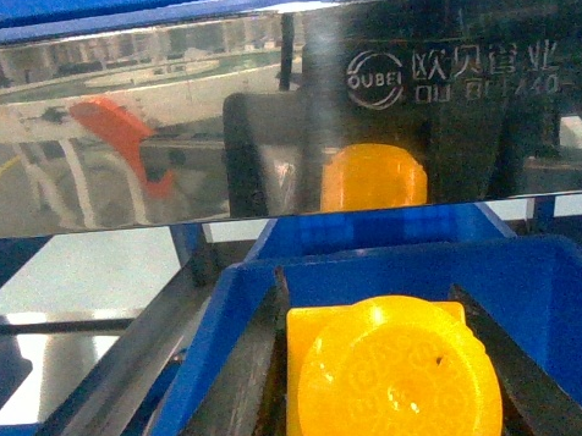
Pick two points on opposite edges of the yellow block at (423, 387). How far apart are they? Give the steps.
True span ~ 3.1 cm
Edge pixels: (287, 387), (498, 387)
Span in pixels = 498 - 287 = 211 px
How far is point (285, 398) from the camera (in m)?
0.08
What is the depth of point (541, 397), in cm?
6.6
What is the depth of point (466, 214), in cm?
79.3
